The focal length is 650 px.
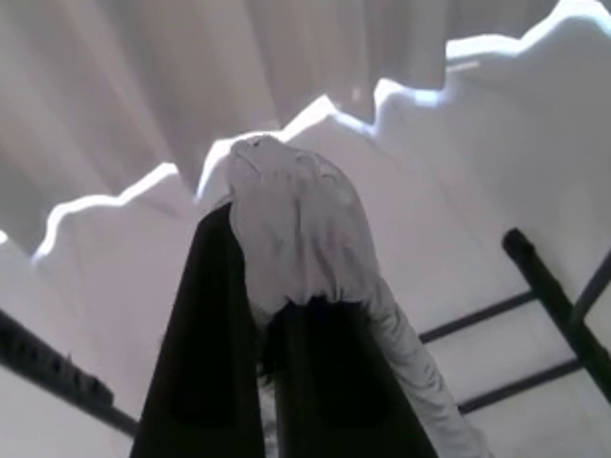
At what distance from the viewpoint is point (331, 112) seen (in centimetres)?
152.5

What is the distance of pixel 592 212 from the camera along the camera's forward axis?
135.5 centimetres

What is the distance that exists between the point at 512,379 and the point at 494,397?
0.05m

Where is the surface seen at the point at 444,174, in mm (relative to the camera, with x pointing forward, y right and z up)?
(1435, 287, 116)

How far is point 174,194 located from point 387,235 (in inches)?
19.42

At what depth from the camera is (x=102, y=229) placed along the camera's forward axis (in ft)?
4.81

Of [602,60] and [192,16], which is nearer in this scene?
[192,16]

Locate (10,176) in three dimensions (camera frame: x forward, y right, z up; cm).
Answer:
(132.1, -63.7, 11.6)

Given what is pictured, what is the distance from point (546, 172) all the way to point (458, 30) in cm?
35.6

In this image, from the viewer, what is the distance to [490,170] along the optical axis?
1425 mm

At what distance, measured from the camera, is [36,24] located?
3.418 ft

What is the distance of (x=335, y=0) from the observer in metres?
1.24

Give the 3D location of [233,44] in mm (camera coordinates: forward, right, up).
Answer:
(1255, -141, 359)

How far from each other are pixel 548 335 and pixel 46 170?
3.495 feet

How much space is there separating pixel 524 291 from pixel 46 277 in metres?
1.01

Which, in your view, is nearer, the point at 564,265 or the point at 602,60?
the point at 564,265

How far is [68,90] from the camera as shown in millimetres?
1185

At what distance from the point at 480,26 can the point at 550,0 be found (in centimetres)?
15.4

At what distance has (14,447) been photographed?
124.7 centimetres

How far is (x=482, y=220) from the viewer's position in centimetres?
137.5

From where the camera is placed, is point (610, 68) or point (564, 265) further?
point (610, 68)
